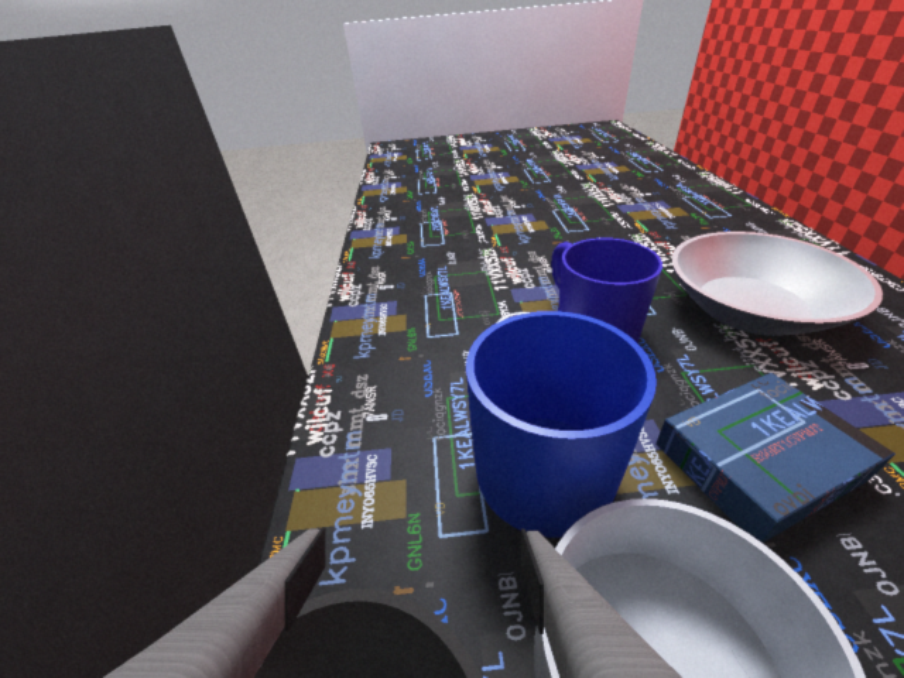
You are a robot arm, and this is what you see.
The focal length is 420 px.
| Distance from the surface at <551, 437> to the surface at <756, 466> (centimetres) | 13.5 |
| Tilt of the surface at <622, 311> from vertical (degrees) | 2 |
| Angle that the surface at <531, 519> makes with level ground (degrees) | 87 |
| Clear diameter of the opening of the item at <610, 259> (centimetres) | 6.8 |
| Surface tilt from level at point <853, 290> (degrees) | 55 |
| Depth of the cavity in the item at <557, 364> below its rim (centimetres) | 8.5 |
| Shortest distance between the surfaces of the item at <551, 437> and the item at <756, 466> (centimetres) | 3.2 |
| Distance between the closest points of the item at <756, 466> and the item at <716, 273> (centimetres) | 4.7 |
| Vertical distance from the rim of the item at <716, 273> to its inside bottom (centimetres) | 3.2 |
